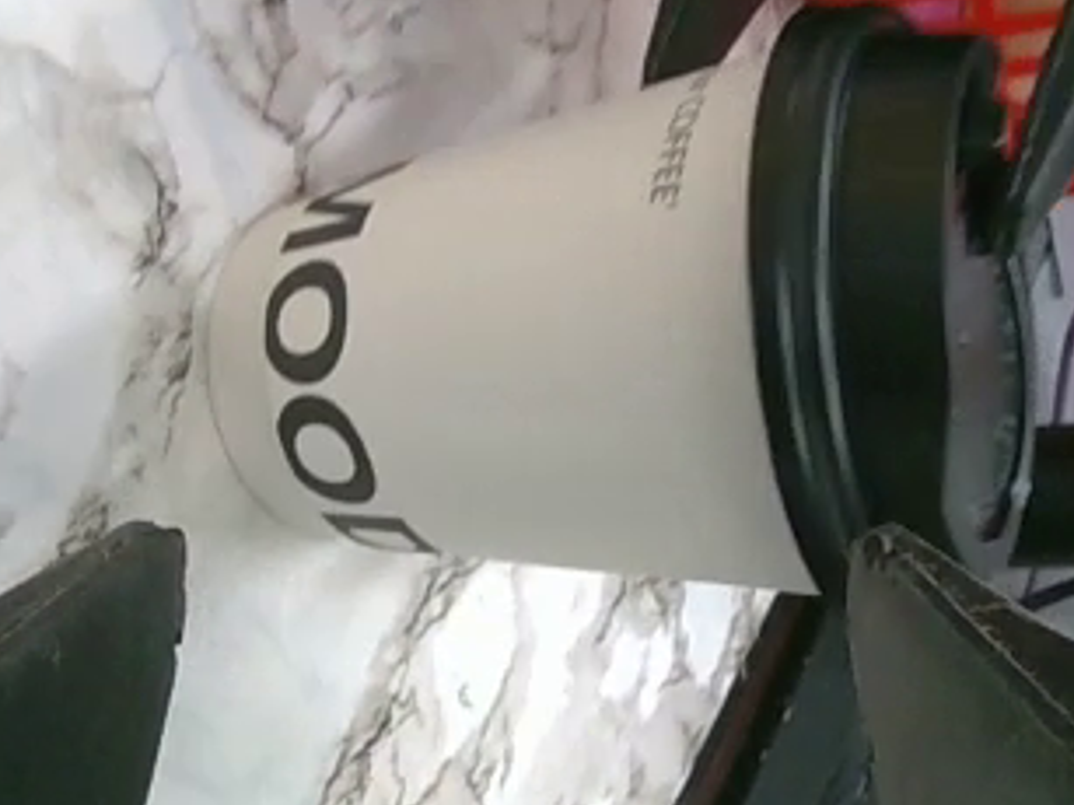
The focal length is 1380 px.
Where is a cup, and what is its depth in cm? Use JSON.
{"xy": [641, 334], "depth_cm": 17.1}
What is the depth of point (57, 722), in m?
0.115
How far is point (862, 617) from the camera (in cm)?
14.8
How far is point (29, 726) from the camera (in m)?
0.109
